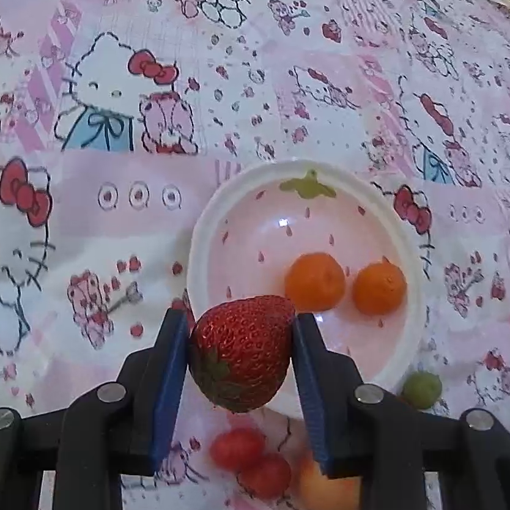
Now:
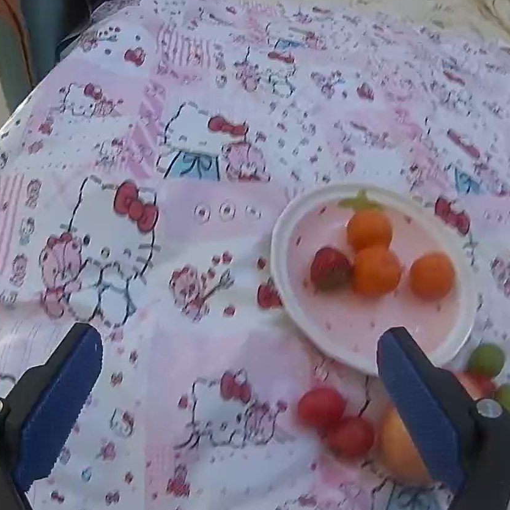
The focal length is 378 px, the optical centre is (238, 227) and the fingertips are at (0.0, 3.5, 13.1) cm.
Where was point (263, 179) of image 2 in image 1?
[188, 152]
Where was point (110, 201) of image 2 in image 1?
out of view
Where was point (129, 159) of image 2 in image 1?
[20, 123]
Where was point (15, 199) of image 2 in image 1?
out of view
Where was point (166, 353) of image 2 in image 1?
[64, 390]
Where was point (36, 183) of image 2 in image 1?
out of view
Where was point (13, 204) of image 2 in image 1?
out of view
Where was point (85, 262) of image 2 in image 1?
out of view
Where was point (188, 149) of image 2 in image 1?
[96, 105]
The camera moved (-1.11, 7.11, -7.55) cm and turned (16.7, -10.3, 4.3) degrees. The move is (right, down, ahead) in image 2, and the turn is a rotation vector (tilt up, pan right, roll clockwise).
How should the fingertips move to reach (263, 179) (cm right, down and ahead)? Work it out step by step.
Same point in image 1: (188, 152)
Lens distortion: small
Without the rotation = (188, 152) rotated by (-16.7, 10.3, -4.3) degrees = (256, 265)
Shift in y = 265 - 179 = 86 px
Pixels from centre = 265 - 227 = 38 px
Depth = (focal length * move down - pixels from centre * move ahead) / shift = (378 * 7.11 - 38 * (-7.55)) / 86 = (2687.58 - (-286.9)) / 86 = 2974.48 / 86 = 34.6 cm
Right of the camera = (x - centre x) * depth / focal length = (263 - 238) * 34.6 / 378 = 2.3 cm
Down from the camera = (y - centre y) * depth / focal length = (179 - 227) * 34.6 / 378 = -4.4 cm
Offset = (right, down, depth) - fingertips = (2.3, -4.4, 34.6) - (0.0, 3.5, 13.1) = (2.3, -7.9, 21.5) cm
Between the fingers? no
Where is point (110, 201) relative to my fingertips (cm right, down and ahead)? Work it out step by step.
Same point in image 1: out of view, so can't triangulate
Estimated depth: about 31.0 cm
Right of the camera: about -11.0 cm
Down from the camera: about -2.2 cm
Offset = (right, down, depth) - fingertips = (-11.0, -2.2, 31.0) - (0.0, 3.5, 13.1) = (-11.0, -5.7, 17.9) cm
Between the fingers? no
